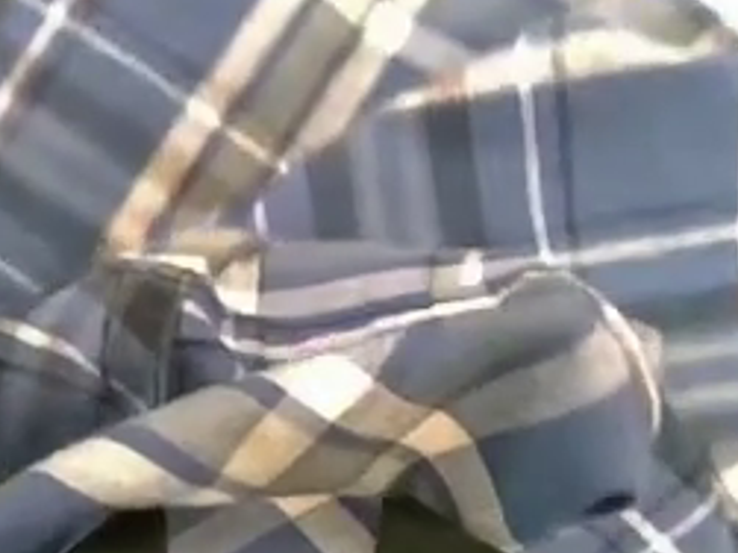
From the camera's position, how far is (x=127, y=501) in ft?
0.30

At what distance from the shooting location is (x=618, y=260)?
125mm

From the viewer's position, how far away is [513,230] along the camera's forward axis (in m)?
0.12

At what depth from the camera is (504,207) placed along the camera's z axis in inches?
4.84
